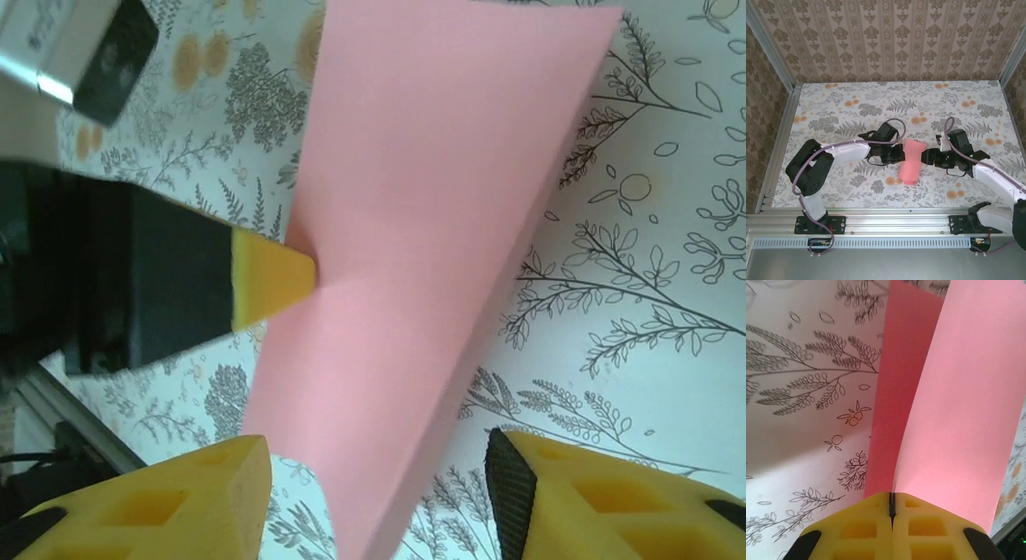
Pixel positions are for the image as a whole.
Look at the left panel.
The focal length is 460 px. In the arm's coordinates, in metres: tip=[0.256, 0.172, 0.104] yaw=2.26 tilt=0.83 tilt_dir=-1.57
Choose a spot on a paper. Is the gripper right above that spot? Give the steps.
Paper: pixel (431, 222)
Where the gripper would land: (547, 383)
Error right in the image: about -0.023 m
Error up in the image: about 0.057 m
Image right, in the arm's axes = (cos(yaw), sin(yaw)) = (cos(2.26), sin(2.26)) = (-0.636, 0.772)
Image up, in the arm's axes = (-sin(yaw), cos(yaw)) = (-0.772, -0.636)
Move = error right * image right + error up * image up = -0.023 * (-0.636, 0.772) + 0.057 * (-0.772, -0.636) = (-0.029, -0.054) m
Target = tip + move = (0.256, 0.172) + (-0.029, -0.054) = (0.227, 0.118) m
Distance to move = sqrt((-0.029)^2 + (-0.054)^2) = 0.061 m
Lined up (within 0.02 m)? 0.061 >= 0.02, so no
